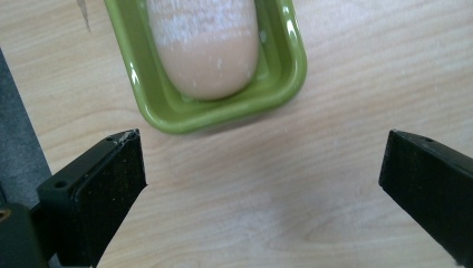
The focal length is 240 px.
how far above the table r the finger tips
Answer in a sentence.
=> The drop is 5.1 centimeters.
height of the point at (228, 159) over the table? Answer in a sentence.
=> Its height is 0.0 centimeters.
